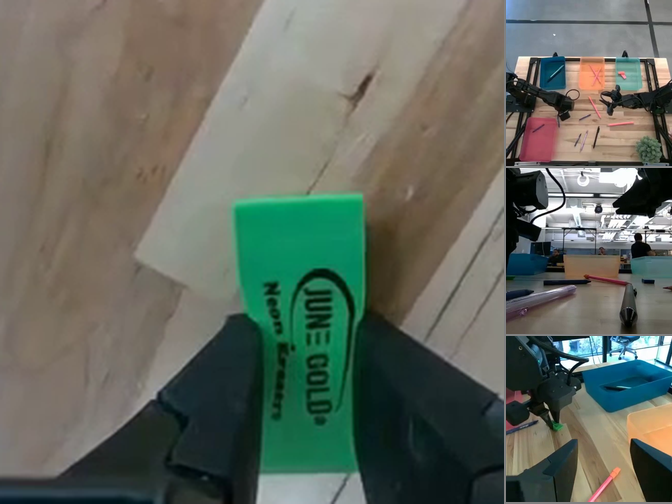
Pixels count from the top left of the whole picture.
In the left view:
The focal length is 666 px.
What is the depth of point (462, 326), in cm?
10.7
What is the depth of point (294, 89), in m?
0.099
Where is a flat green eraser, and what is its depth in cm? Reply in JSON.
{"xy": [306, 328], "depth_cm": 10.2}
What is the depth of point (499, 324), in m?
0.107
